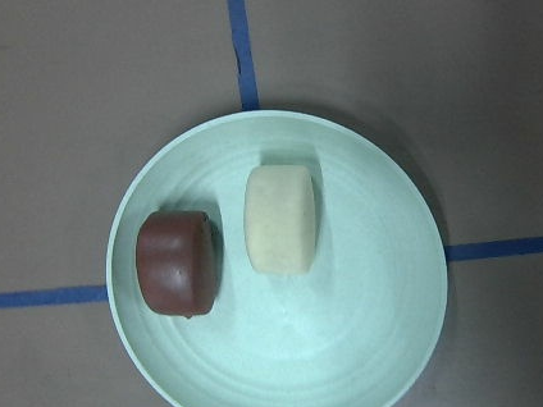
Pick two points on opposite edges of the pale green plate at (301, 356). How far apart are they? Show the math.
Real span ~ 19.9 cm
Edges: (106, 277), (446, 277)
Apparent span = 446 - 106 = 340 px
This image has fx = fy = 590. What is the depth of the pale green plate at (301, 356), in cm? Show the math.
Depth = focal length * real span / apparent span = 590 * 19.9 / 340 = 34.5 cm
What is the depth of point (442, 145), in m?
0.351
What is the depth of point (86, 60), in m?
0.352
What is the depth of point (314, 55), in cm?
34.5
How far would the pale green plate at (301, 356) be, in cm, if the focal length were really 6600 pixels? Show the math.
Depth = focal length * real span / apparent span = 6600 * 19.9 / 340 = 386.3 cm
